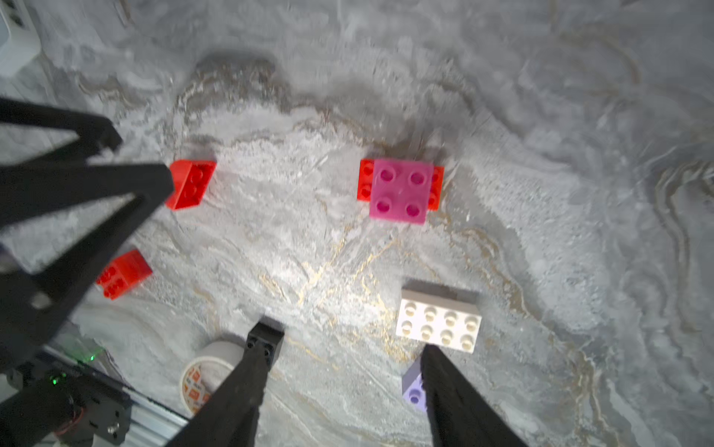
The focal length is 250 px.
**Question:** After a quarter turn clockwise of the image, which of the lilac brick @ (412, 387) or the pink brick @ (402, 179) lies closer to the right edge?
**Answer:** The pink brick.

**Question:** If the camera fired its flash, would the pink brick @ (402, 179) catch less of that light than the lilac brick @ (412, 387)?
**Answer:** No.

